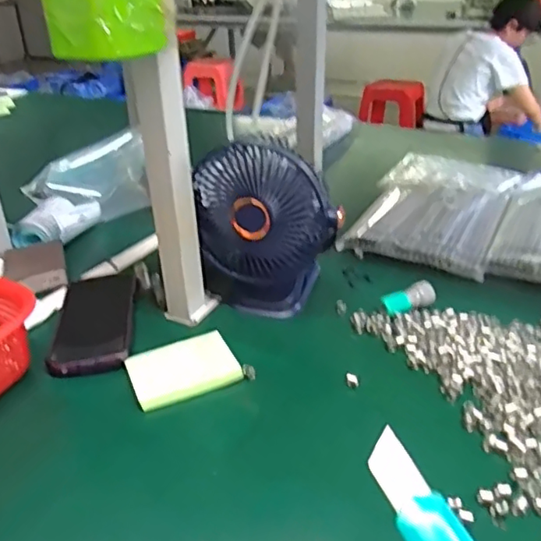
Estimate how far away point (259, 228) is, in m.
0.55
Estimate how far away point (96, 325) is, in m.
0.59
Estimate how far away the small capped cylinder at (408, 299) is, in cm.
60.7
